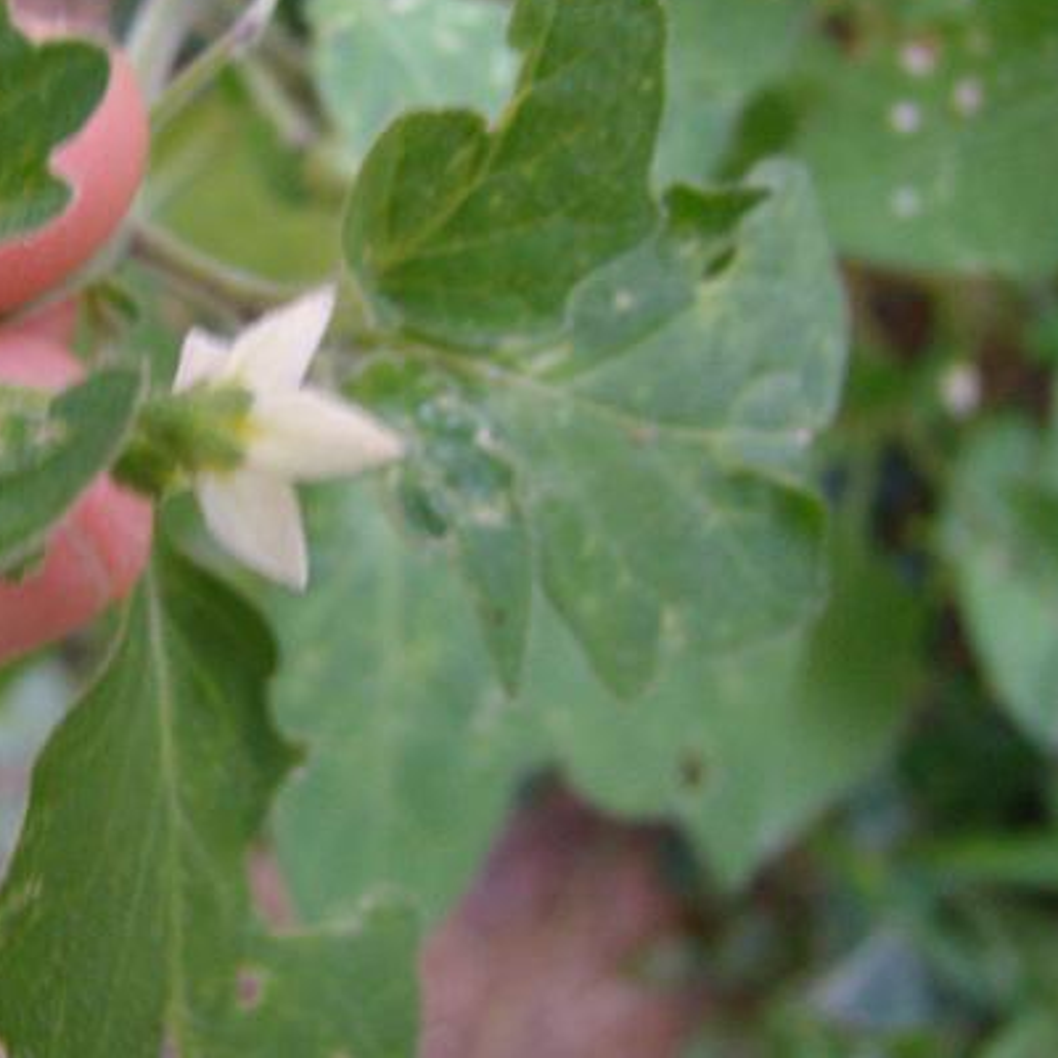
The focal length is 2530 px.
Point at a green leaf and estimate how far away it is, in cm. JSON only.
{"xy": [644, 443], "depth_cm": 16.7}
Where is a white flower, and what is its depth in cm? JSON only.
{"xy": [279, 435], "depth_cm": 13.2}
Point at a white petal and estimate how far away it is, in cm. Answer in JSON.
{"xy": [316, 437], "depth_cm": 13.0}
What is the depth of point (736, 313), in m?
0.170
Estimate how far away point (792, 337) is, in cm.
17.1
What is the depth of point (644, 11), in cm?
13.8
